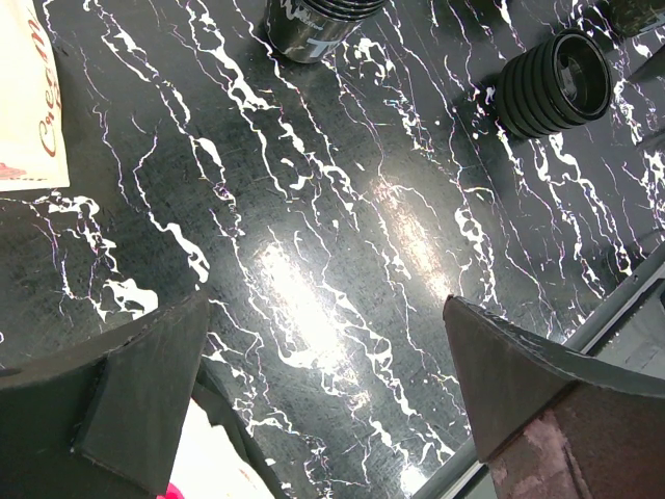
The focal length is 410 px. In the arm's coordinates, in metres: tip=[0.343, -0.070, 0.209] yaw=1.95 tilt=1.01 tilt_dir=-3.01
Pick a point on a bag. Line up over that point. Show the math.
Bag: at (33, 158)
Spot straight below the gripper: (244, 299)
Gap right in the image ~ -0.132 m
Gap up in the image ~ 0.079 m
Image right, in the arm's axes = (cos(yaw), sin(yaw)) = (cos(1.95), sin(1.95)) = (-0.370, 0.929)
Image up, in the arm's axes = (-sin(yaw), cos(yaw)) = (-0.929, -0.370)
Move = gap right * image right + gap up * image up = -0.132 * (-0.370, 0.929) + 0.079 * (-0.929, -0.370) = (-0.025, -0.152) m
New position = tip + move = (0.343, -0.070) + (-0.025, -0.152) = (0.318, -0.222) m
Length of the move = sqrt((-0.025)**2 + (-0.152)**2) = 0.154 m
Lined up before moving (within 0.02 m)? 0.154 >= 0.02, so no
